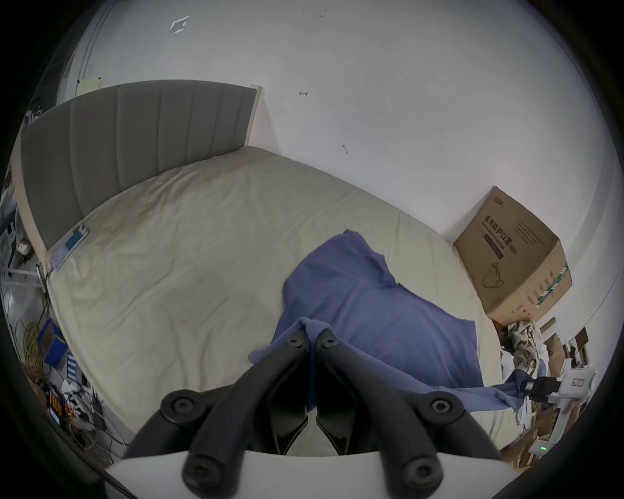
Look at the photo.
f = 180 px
> How far off is the surface at column 446, row 177 from whoever took this picture? In millimetres, please.
820 mm
> Is the surface at column 293, row 175 out past 2000 mm from the camera?
no
> Tell me if the surface at column 224, row 345 is beyond 110 mm from the camera.
yes
> How far into the scene is the surface at column 377, row 352, counting from the camera? In millimetres, please.
306 mm
> does the surface at column 211, row 117 sit further than 400 mm away from the lens
yes
> Which one is less deep in the scene, the surface at column 359, row 142 or the surface at column 184, row 386?
the surface at column 184, row 386
> Report the point-to-point distance between the surface at column 446, row 177 and the surface at column 377, row 352. In millimetres, please.
1027 mm
> how far is it the surface at column 211, row 117 to the surface at column 184, row 386
In millimetres, please.
912 mm
